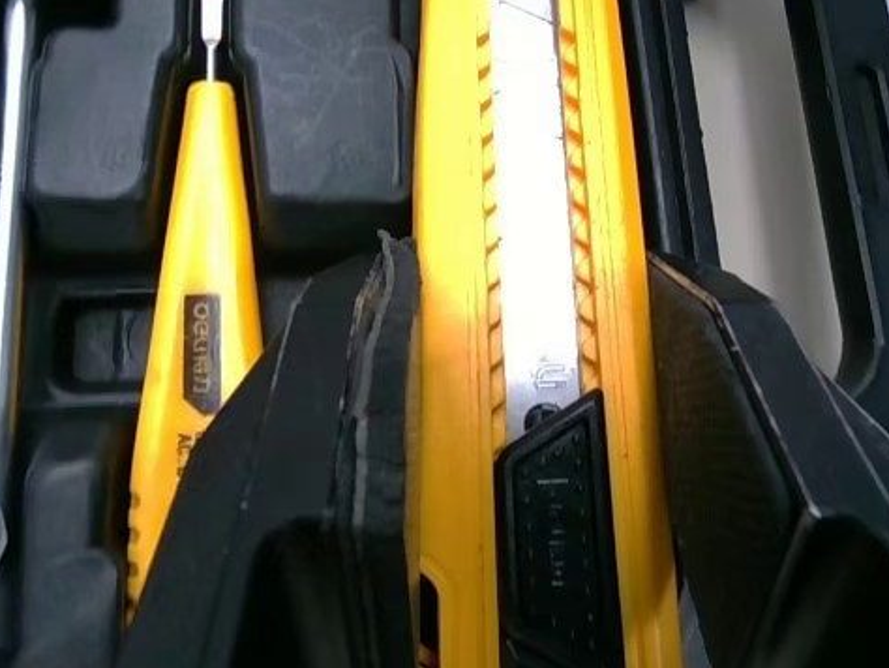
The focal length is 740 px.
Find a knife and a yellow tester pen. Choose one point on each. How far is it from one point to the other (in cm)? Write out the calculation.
Knife: pixel (522, 175), depth ≈ 10.0 cm
Yellow tester pen: pixel (192, 346), depth ≈ 9.8 cm
Gap across the image ≈ 4.9 cm
Depth gap = 10.0 - 9.8 = 0.2 cm
Distance = √(gap across the image² + depth gap²) = √(4.9² + 0.2²) = 4.9 cm
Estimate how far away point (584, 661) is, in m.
0.082
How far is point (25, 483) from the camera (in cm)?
9.3
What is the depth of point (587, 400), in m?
0.090
